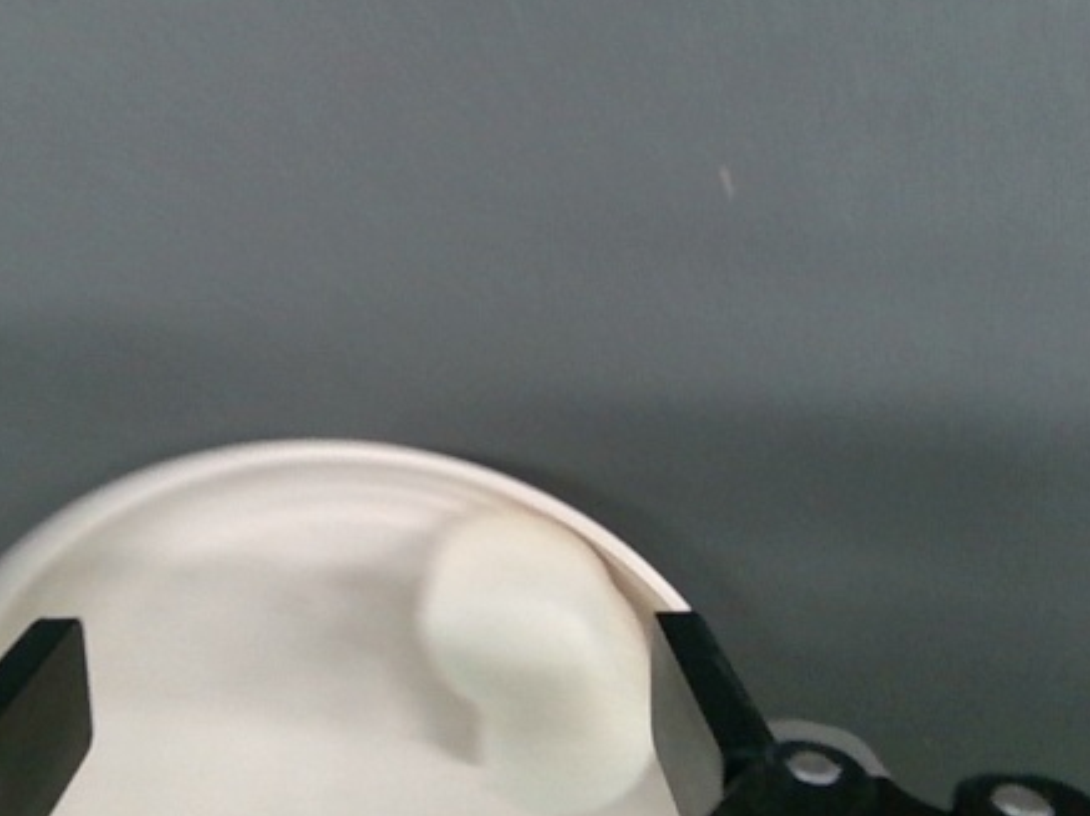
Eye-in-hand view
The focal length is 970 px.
Find the true width of the bun. A rough figure will do.
=> 4 centimeters.
Length of the bun? A rough figure will do.
=> 7 centimeters.
Depth check: which is nearer the camera, the plate or the bun?
=> The bun.
